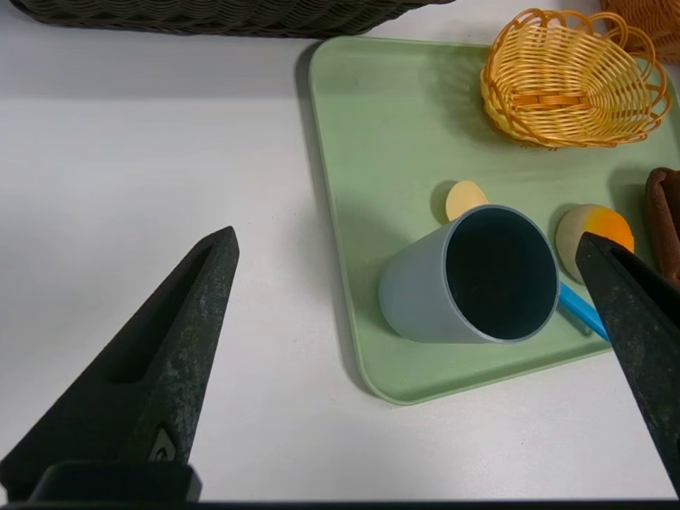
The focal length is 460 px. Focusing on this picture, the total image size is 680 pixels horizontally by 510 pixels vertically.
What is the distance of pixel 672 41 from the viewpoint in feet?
1.239

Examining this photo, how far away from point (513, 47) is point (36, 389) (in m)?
0.397

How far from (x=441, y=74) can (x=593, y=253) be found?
0.988ft

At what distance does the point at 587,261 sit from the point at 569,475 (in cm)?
29.2

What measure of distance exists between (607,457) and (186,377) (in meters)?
0.373

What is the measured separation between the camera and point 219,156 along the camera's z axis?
30.9 cm

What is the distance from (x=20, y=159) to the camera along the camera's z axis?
278 mm

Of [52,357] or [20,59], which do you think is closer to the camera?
[52,357]

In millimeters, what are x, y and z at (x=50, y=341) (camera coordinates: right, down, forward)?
(-160, 48, 262)

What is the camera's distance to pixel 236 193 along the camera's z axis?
12.08 inches

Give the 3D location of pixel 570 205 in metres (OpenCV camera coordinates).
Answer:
(0.198, -0.043, 0.379)

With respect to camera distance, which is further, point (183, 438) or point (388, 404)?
point (388, 404)

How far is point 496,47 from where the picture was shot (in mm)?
331

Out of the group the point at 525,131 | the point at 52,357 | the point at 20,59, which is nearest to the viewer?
the point at 52,357

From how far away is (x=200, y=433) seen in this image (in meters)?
0.272

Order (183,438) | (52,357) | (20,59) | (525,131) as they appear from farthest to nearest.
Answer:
(525,131), (20,59), (52,357), (183,438)

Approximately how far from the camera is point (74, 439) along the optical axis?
0.067 metres

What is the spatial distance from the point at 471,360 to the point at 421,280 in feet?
0.381

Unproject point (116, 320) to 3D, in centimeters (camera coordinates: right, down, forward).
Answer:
(-12.9, 3.8, 27.3)

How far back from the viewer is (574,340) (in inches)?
13.82

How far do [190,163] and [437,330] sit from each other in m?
0.189

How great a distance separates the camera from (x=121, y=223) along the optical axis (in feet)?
0.933

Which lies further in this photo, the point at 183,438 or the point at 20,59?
the point at 20,59
